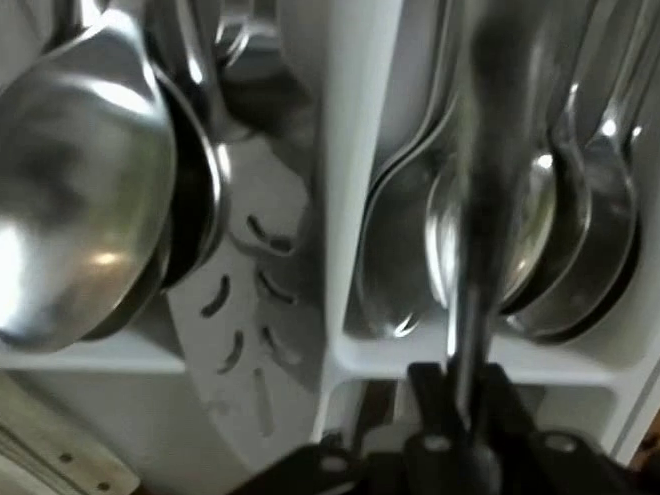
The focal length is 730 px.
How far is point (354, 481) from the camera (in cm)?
11.7
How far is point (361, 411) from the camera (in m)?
0.316
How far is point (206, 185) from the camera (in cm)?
22.3
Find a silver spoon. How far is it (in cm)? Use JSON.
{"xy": [492, 148], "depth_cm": 14.4}
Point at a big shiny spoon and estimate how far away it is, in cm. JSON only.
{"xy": [64, 183], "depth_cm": 20.1}
